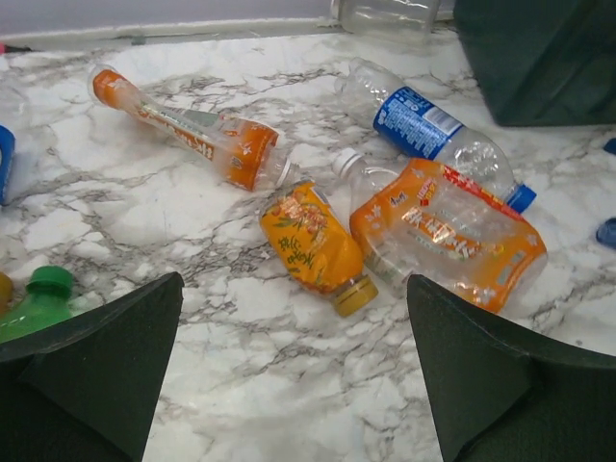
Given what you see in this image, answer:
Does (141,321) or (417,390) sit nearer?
(141,321)

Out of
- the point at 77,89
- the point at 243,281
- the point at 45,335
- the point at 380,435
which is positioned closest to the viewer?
the point at 45,335

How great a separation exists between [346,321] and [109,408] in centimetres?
25.5

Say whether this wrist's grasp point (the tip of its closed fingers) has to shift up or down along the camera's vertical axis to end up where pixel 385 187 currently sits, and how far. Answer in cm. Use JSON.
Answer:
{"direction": "up", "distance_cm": 6.2}

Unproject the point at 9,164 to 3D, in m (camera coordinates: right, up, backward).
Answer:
(-0.291, 0.069, -0.359)

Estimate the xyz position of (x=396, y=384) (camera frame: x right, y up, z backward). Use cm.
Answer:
(7.1, -12.5, -31.5)

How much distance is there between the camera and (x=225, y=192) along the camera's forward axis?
38.4cm

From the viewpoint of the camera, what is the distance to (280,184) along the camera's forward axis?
14.65 inches

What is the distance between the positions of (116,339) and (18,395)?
33 millimetres

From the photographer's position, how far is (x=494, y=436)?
79 millimetres

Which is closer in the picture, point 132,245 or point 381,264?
point 381,264

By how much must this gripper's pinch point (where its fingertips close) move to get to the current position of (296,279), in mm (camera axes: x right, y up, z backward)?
(-5, -18, -168)

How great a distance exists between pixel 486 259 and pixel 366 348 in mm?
124

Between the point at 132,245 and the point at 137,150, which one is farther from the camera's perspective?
the point at 137,150

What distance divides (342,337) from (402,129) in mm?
211

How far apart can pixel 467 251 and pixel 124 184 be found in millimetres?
333

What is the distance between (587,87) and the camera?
37.8 centimetres

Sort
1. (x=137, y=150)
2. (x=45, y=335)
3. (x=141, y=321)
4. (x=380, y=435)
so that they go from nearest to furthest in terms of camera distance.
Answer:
(x=45, y=335), (x=141, y=321), (x=380, y=435), (x=137, y=150)

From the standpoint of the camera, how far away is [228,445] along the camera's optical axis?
28.9 centimetres

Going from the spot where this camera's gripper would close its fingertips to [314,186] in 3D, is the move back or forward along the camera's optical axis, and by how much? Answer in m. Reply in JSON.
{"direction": "forward", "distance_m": 0.173}

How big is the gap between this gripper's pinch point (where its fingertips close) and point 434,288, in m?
0.053

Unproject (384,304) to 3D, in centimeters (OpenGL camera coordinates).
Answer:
(6.7, -6.3, -34.3)

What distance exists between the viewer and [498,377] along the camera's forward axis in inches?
3.04

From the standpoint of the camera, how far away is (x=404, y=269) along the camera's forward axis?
0.305 metres

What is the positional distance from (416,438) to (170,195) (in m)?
0.313

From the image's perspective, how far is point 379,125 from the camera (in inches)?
15.48

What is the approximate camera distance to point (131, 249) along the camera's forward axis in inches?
13.87
